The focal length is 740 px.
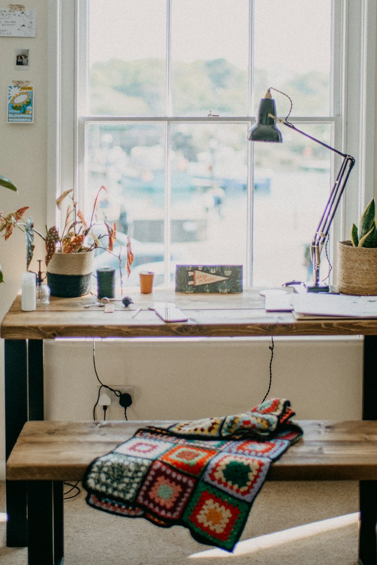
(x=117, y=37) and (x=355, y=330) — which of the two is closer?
(x=355, y=330)

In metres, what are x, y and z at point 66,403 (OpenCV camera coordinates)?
(-0.52, 0.52, 3.18)

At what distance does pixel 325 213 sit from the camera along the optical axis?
2947 mm

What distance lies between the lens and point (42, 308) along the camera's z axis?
2717 millimetres

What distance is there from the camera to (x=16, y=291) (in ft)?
10.3

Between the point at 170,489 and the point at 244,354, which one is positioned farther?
the point at 244,354

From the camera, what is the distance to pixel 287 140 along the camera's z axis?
3.16 metres

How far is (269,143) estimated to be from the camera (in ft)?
10.5

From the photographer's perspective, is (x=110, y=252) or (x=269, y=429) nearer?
(x=269, y=429)

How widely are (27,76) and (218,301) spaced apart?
3.97 feet

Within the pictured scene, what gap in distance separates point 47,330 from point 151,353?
771mm

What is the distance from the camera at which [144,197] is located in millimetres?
3191

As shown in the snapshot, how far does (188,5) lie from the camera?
3.10 metres

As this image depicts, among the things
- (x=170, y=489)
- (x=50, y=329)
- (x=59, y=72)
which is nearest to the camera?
(x=170, y=489)

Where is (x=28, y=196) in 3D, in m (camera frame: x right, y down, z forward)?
(-0.67, -0.36, 3.08)

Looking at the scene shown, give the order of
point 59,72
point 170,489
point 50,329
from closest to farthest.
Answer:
point 170,489, point 50,329, point 59,72

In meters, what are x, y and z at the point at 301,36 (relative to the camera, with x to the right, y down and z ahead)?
(0.49, -1.05, 3.11)

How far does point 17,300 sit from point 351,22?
1.79 m

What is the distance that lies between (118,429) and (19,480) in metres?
0.49

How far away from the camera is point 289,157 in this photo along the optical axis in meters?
3.18

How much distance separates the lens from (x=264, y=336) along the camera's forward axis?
283 centimetres

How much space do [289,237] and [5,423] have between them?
1.41m

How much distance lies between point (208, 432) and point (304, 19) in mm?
1838
